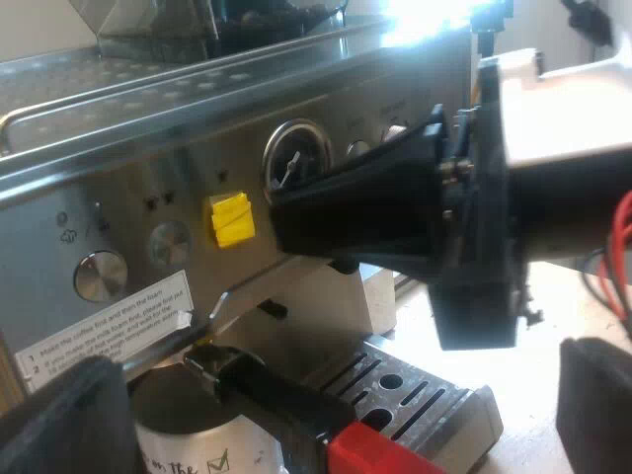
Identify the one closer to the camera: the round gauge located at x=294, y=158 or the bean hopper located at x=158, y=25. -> the round gauge
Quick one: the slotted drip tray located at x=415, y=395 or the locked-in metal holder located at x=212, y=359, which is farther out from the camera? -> I'd go with the slotted drip tray.
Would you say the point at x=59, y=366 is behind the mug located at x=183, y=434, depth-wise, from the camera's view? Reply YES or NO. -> NO
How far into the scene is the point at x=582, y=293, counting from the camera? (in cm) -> It's 65.3 centimetres away.
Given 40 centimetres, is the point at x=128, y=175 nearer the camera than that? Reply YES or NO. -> YES
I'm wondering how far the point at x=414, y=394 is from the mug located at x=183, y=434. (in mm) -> Approximately 199 millimetres.
